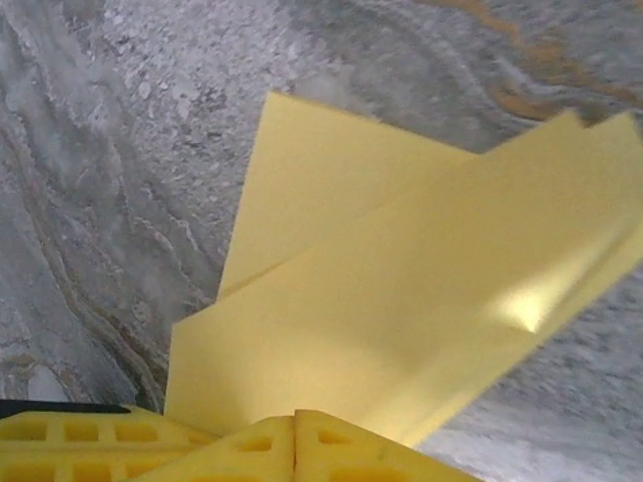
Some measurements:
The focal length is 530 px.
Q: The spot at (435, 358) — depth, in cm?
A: 10.4
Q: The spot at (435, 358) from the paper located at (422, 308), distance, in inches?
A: 0.4
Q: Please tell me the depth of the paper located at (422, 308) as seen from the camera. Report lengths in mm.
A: 104
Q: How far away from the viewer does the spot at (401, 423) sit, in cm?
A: 11.1
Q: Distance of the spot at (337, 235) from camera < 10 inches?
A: Yes
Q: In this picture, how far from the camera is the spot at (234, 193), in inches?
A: 4.8
